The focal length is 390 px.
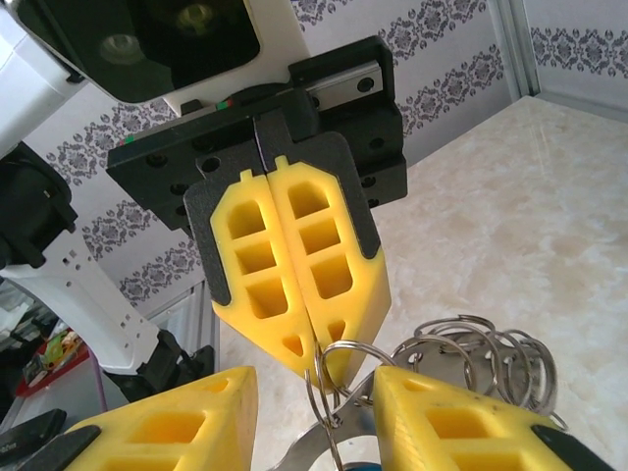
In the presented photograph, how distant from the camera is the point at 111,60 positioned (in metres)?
0.096

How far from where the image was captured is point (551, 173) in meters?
0.548

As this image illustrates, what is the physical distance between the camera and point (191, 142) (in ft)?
0.412

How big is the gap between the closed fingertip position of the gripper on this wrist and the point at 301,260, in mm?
33

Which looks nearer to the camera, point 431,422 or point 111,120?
point 431,422

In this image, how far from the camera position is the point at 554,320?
0.397 meters

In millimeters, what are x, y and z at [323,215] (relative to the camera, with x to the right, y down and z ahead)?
(3, -7, 110)

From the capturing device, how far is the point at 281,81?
13.7 centimetres

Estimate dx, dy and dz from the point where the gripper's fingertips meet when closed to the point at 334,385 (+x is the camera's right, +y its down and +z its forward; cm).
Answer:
(0.5, 0.4, 1.0)

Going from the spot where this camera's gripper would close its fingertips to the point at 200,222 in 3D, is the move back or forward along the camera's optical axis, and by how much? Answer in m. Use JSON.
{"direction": "forward", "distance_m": 0.022}

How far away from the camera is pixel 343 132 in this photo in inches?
5.60

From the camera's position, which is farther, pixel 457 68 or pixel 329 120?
pixel 457 68

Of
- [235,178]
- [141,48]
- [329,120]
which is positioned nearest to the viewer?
[141,48]

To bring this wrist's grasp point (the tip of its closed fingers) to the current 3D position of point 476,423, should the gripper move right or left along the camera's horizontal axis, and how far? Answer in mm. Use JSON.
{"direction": "right", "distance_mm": 29}

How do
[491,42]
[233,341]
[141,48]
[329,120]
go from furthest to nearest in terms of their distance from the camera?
[491,42] > [233,341] > [329,120] > [141,48]

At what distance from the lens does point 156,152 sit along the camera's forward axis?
4.93 inches

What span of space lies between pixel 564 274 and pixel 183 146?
17.59 inches

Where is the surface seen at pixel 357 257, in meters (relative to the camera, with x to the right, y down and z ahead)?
(0.012, 0.005, 0.107)

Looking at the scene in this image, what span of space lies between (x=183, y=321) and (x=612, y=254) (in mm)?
701

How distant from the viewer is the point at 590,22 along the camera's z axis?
561 mm

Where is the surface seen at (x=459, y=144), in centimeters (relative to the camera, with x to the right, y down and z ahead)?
(27.3, -17.8, 72.2)

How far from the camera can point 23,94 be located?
21.9 centimetres

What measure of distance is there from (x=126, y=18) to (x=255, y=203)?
5.5 centimetres

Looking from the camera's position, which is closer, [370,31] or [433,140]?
[370,31]

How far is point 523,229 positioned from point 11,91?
53.5 centimetres

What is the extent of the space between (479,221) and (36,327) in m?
1.310

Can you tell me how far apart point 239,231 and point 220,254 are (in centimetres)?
1.1
